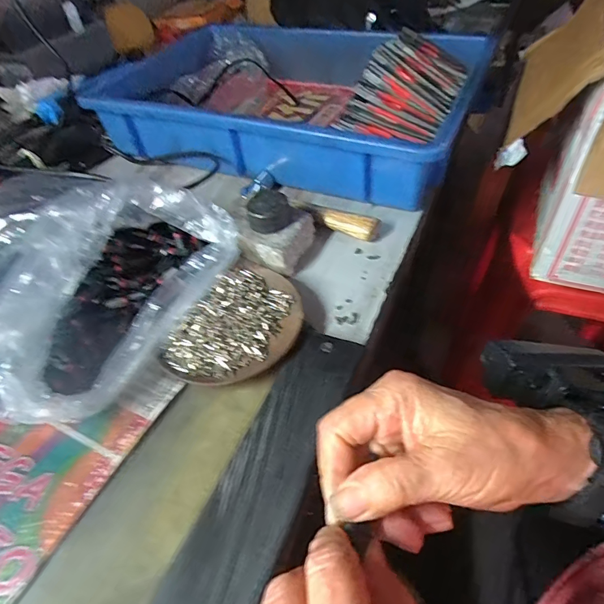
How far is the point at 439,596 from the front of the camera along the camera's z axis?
15.08 inches

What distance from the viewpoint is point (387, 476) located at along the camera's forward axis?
18.4 centimetres

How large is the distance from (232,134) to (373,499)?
0.38 m

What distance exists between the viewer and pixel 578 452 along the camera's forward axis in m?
0.20

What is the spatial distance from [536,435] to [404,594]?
92 mm

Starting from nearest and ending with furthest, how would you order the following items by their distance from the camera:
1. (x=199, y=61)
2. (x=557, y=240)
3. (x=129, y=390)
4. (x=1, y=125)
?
(x=129, y=390)
(x=557, y=240)
(x=1, y=125)
(x=199, y=61)

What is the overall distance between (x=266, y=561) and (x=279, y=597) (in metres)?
0.06

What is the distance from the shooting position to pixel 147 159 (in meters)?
0.53

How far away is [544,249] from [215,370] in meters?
0.41

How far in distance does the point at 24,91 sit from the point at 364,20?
52.0 cm

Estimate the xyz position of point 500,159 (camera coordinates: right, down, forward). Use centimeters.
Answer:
(20.2, -14.5, 42.5)

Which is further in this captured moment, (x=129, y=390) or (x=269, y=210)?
(x=269, y=210)

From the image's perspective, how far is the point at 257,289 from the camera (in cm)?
34.1

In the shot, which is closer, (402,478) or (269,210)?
(402,478)

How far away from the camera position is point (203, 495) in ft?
0.82

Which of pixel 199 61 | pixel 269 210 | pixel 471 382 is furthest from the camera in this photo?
pixel 471 382

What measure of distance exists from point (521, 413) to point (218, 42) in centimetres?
67.6

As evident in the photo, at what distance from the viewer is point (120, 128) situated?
0.50m

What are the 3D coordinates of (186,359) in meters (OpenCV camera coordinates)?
(-0.083, 0.041, 0.298)

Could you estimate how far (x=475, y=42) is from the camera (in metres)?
0.51

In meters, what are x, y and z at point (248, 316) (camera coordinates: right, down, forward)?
(-0.041, 0.011, 0.318)

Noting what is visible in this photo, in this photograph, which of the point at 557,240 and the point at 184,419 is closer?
the point at 184,419

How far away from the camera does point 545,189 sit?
0.47m
